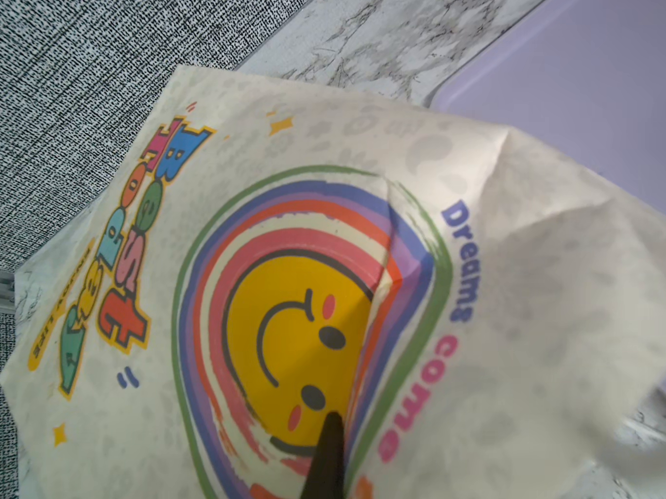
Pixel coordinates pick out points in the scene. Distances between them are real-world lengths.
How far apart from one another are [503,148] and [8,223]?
1.861 ft

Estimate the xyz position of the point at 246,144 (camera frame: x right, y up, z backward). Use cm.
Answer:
(-3.3, 3.8, -12.4)

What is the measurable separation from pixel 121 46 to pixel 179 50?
5.8cm

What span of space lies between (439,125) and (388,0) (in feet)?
0.924

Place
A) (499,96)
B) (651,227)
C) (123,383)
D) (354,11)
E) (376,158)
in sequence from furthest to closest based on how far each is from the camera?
(354,11), (499,96), (123,383), (376,158), (651,227)

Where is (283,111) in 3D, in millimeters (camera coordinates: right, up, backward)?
(-19, 50, -124)

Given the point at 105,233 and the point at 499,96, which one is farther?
the point at 499,96

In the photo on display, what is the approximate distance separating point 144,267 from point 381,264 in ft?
0.334

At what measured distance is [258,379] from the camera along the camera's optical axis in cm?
9.7

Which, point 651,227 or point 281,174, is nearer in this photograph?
point 651,227

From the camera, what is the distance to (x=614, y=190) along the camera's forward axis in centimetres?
6.9

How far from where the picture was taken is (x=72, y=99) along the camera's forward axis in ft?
1.168

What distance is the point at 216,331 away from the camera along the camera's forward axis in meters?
0.107

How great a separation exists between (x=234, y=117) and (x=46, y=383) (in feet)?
0.454

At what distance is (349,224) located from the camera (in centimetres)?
9.2

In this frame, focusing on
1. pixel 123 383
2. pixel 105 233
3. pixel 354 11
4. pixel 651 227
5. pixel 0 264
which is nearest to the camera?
pixel 651 227

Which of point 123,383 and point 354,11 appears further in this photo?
point 354,11

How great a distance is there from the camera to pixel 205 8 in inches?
13.94

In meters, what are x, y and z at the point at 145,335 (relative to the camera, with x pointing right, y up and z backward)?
(-0.072, -0.030, -0.125)

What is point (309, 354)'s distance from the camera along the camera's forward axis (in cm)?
9.2

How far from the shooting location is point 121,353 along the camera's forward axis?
12.9 centimetres

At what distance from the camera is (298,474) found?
87mm

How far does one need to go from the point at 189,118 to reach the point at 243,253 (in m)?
0.086
